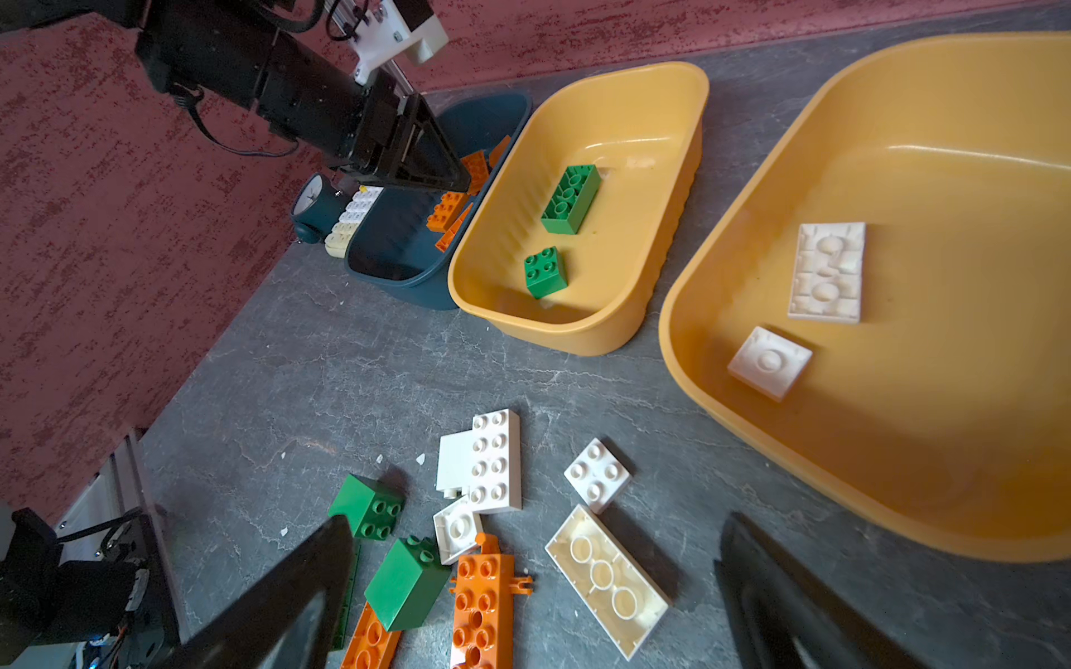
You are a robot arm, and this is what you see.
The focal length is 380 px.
Does the width of the small green brick at 544,270 exceed 0.02 meters?

yes

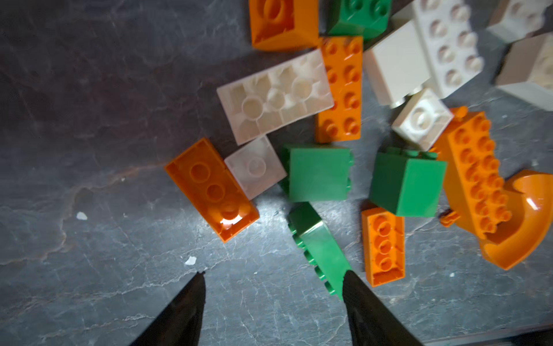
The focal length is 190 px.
Does the width of the orange brick at 198,172 exceed 0.021 meters?

yes

